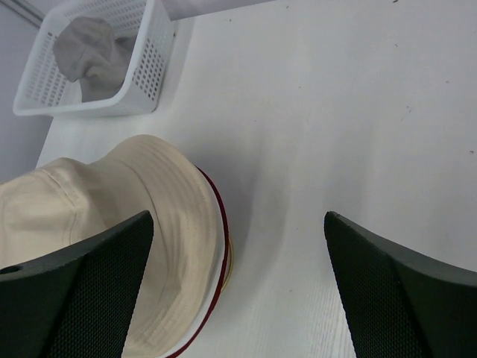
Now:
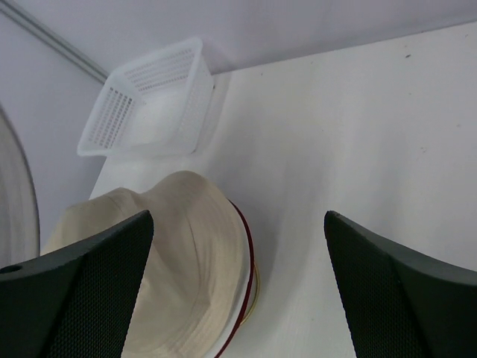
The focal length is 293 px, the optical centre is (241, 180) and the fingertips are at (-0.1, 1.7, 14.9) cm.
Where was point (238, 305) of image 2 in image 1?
[213, 286]
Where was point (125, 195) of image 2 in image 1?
[66, 168]
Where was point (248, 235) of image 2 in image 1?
[221, 208]
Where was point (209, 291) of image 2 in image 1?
[179, 275]
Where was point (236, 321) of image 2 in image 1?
[211, 303]
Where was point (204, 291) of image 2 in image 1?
[173, 275]
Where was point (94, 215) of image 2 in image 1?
[30, 195]
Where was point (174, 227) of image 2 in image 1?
[132, 204]
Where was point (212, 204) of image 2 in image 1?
[178, 176]
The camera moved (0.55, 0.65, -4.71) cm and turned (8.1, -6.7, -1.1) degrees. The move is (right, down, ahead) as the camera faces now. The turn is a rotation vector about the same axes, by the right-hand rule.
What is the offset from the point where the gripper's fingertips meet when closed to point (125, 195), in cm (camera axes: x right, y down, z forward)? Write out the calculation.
Match in image 1: (66, 168)
Lens distortion: small
Corrected for the turn = (66, 168) rotated by (-8.1, 6.7, 1.1) degrees = (109, 206)
Parallax in x = 109 - 125 = -16 px
Pixels from centre = 109 - 241 = -132 px
Depth = (focal length * move right - pixels from centre * move ahead) / parallax = (293 * 0.55 - (-132) * (-4.71)) / (-16) = (161.15 - 621.72) / (-16) = -460.57 / (-16) = 28.8 cm
Right of the camera = (x - centre x) * depth / focal length = (125 - 241) * 28.8 / 293 = -11.4 cm
Down from the camera = (y - centre y) * depth / focal length = (195 - 180) * 28.8 / 293 = 1.5 cm
From the fingertips = (right, down, depth) - fingertips = (-11.4, 1.5, 28.8) - (-0.1, 1.7, 14.9) = (-11.3, -0.2, 13.9) cm
Would closing now pinch that exact spot? no
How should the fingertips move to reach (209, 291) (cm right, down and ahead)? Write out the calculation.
Match in image 1: (179, 275)
Lens distortion: small
Corrected for the turn = (179, 275) rotated by (-8.1, 6.7, 1.1) degrees = (209, 320)
Parallax in y = 320 - 291 = 29 px
Pixels from centre = 320 - 180 = 140 px
Depth = (focal length * move down - pixels from centre * move ahead) / parallax = (293 * 0.65 - 140 * (-4.71)) / 29 = (190.45 - (-659.4)) / 29 = 849.85 / 29 = 29.3 cm
Right of the camera = (x - centre x) * depth / focal length = (209 - 241) * 29.3 / 293 = -3.2 cm
Down from the camera = (y - centre y) * depth / focal length = (291 - 180) * 29.3 / 293 = 11.1 cm
From the fingertips = (right, down, depth) - fingertips = (-3.2, 11.1, 29.3) - (-0.1, 1.7, 14.9) = (-3.1, 9.4, 14.4) cm
Would closing now pinch that exact spot? no
